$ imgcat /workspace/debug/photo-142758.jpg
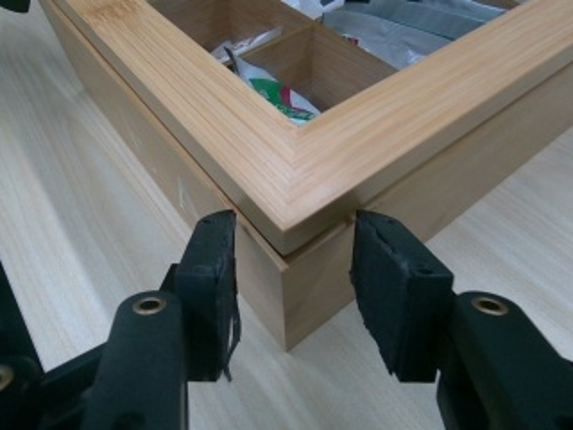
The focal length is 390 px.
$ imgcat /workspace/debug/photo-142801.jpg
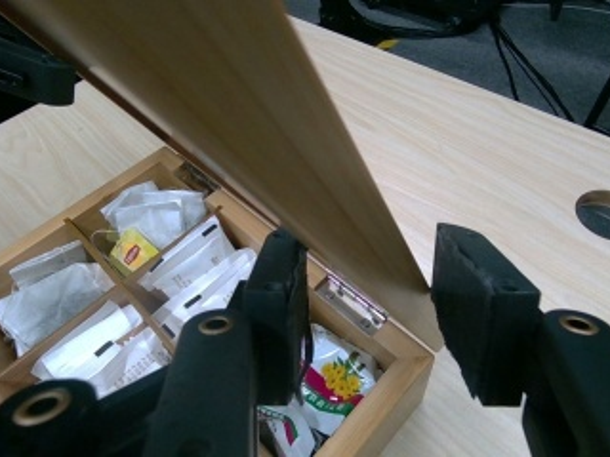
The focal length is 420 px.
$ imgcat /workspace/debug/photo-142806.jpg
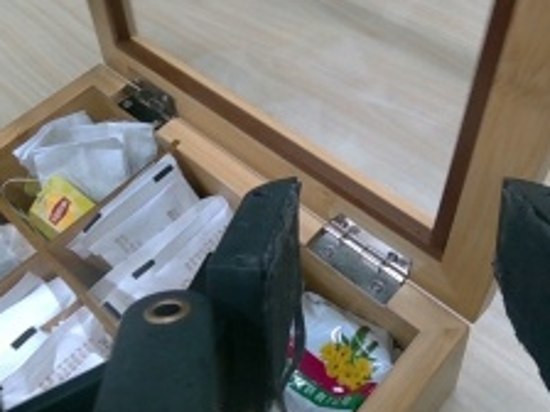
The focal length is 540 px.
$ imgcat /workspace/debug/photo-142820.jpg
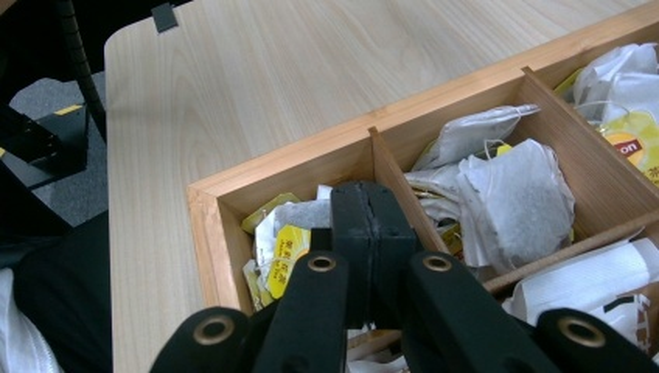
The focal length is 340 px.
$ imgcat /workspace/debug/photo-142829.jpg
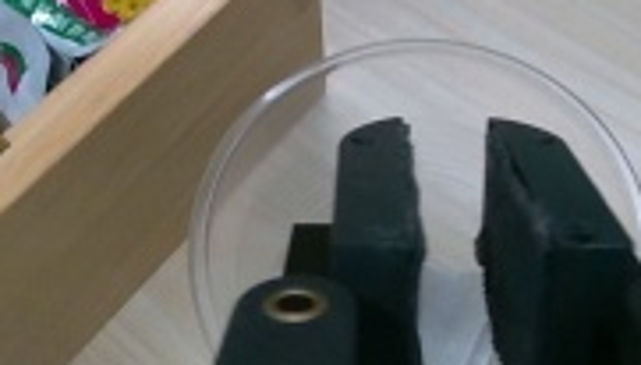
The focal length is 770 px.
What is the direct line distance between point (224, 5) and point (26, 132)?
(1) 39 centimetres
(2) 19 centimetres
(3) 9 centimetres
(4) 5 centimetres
(4)
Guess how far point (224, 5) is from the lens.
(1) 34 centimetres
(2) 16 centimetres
(2)
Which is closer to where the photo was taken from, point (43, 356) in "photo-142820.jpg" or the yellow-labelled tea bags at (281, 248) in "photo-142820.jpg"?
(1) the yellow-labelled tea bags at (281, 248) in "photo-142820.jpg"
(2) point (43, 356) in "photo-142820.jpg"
(1)
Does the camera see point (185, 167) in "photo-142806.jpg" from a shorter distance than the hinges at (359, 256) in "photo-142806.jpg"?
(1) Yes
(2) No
(2)
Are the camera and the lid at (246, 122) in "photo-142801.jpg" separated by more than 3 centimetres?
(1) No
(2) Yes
(2)
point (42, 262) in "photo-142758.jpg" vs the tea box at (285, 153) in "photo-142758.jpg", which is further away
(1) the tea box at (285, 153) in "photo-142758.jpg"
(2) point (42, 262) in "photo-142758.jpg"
(2)
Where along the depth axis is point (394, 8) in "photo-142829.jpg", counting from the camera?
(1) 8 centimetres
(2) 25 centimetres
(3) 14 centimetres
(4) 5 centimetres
(2)
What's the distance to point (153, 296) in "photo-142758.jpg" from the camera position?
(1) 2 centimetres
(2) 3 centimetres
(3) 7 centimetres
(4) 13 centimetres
(3)
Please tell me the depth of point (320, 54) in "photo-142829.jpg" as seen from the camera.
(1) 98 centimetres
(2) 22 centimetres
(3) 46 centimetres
(2)
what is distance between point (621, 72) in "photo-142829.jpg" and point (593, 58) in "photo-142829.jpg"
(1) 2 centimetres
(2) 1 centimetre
(2)
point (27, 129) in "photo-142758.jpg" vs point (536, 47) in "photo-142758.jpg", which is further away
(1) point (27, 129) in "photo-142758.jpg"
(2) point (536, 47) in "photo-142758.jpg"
(1)
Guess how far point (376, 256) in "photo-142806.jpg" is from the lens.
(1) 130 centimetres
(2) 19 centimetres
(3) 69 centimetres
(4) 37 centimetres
(2)
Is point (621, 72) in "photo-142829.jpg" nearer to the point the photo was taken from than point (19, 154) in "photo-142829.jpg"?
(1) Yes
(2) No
(2)
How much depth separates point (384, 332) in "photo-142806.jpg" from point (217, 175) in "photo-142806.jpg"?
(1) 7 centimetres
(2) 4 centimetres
(2)
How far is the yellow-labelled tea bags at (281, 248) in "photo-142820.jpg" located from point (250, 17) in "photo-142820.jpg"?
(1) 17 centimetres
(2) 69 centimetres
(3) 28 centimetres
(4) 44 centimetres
(3)
